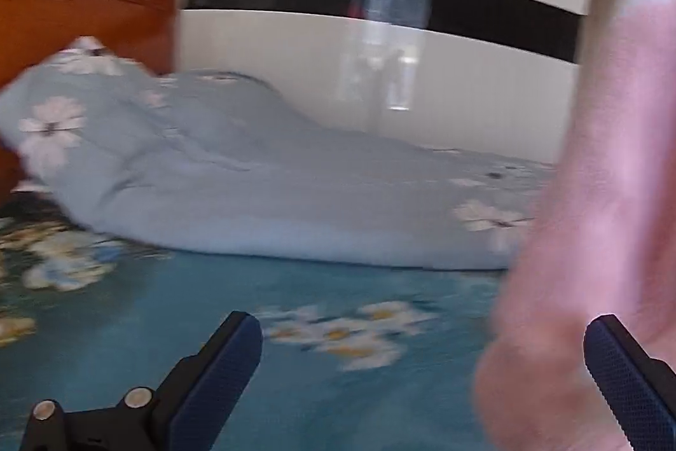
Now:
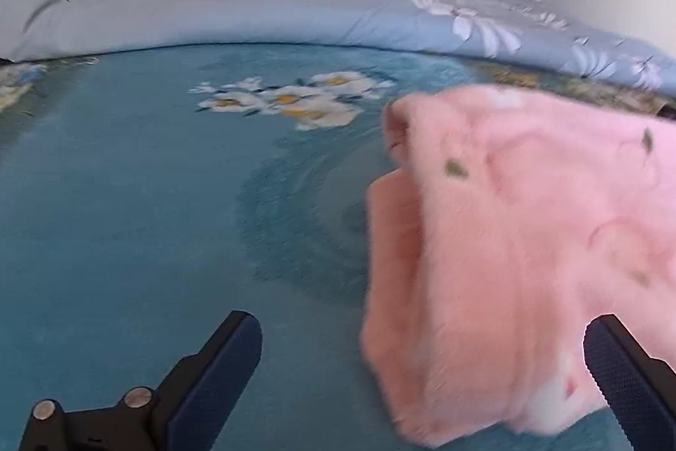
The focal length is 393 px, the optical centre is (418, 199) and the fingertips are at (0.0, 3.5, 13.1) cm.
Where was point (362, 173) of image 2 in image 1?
[395, 417]
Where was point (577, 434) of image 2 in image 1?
out of view
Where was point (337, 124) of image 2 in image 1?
[379, 365]
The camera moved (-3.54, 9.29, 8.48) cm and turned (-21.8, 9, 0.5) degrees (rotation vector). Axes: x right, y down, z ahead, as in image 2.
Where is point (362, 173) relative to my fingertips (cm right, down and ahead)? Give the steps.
Match in image 1: (395, 417)
Lens distortion: too large to triangulate
Depth ≈ 30.4 cm
Right of the camera = (x - centre x) · depth / focal length = (362 - 418) · 30.4 / 393 = -4.3 cm
Down from the camera = (y - centre y) · depth / focal length = (173 - 199) · 30.4 / 393 = -2.0 cm
Offset = (right, down, depth) - fingertips = (-4.3, -2.0, 30.4) - (0.0, 3.5, 13.1) = (-4.3, -5.5, 17.3) cm
Would the fingertips close on that exact spot? no
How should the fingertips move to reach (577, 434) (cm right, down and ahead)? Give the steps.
Match in image 1: out of view, so can't triangulate
Depth ≈ 16.3 cm
Right of the camera ≈ 8.2 cm
Down from the camera ≈ 12.0 cm
Offset = (right, down, depth) - fingertips = (8.2, 12.0, 16.3) - (0.0, 3.5, 13.1) = (8.2, 8.5, 3.2) cm
Would the fingertips close on that exact spot? no
